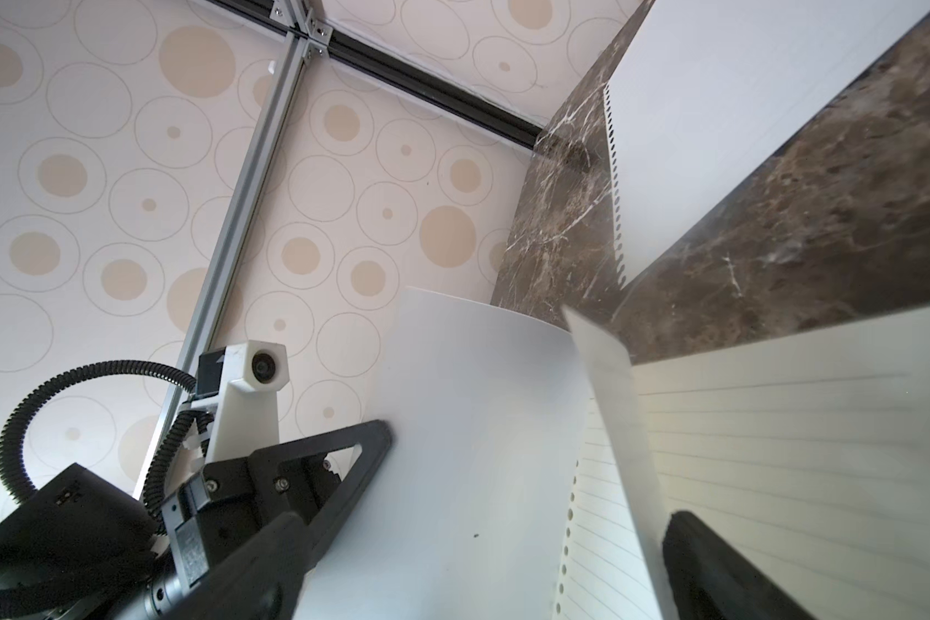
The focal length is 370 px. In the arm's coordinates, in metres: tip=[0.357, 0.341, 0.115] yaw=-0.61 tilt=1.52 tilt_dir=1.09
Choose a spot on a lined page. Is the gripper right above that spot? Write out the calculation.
Lined page: pixel (813, 444)
Where the gripper would land: (790, 598)
Offset right in the picture ≈ 0.034 m
Offset up in the picture ≈ 0.030 m
Picture right, in the arm's axes = (cos(yaw), sin(yaw)) = (cos(-0.61), sin(-0.61)) = (0.820, -0.573)
Picture up, in the arm's axes = (-sin(yaw), cos(yaw)) = (0.573, 0.820)
Move = offset right · picture right + offset up · picture up = 0.034 · (0.820, -0.573) + 0.030 · (0.573, 0.820) = (0.045, 0.005) m
Goal = tip + move = (0.357, 0.341) + (0.045, 0.005) = (0.402, 0.346) m
Distance to move = √(0.045² + 0.005²) = 0.045 m
Lined up (within 0.02 m)? 0.045 ≥ 0.02, so no
